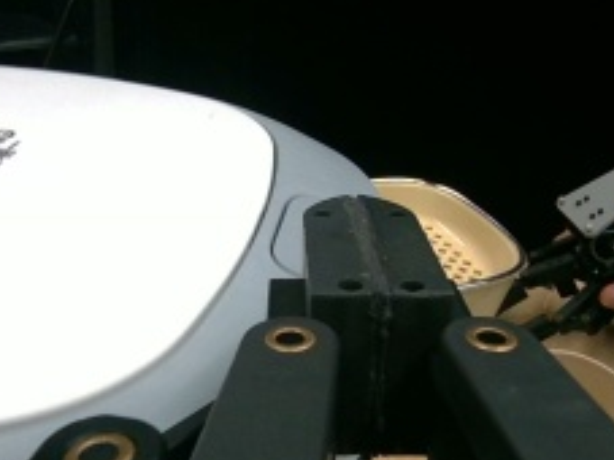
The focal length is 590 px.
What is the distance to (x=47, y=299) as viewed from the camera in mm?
107

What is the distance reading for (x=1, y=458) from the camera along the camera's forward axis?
0.261 ft

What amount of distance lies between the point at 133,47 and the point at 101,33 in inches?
3.37

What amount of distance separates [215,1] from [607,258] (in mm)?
1224

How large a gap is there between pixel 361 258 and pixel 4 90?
17.2 cm

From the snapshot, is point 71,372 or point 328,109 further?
point 328,109

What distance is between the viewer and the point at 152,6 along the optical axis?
1.543 metres

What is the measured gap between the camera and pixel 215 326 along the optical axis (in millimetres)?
106

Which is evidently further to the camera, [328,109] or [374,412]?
[328,109]

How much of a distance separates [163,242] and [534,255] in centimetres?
47.7

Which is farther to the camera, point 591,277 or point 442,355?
point 591,277

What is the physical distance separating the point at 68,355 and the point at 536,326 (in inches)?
18.43

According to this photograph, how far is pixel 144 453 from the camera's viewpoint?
59 millimetres

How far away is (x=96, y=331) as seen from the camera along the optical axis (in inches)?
3.93

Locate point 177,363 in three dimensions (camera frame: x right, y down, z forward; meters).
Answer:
(-0.021, 0.022, 0.097)

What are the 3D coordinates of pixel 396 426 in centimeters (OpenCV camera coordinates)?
(1.4, 3.0, 8.8)

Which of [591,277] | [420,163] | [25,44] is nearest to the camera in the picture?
[591,277]

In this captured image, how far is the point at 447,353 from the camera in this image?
3.02 inches

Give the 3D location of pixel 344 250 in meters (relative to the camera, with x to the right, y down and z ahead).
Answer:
(0.006, 0.004, 0.099)

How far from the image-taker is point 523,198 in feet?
3.566

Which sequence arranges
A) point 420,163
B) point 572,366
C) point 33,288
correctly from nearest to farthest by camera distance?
point 33,288
point 572,366
point 420,163

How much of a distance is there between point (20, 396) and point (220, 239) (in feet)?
0.207

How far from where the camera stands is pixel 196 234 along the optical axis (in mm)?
143
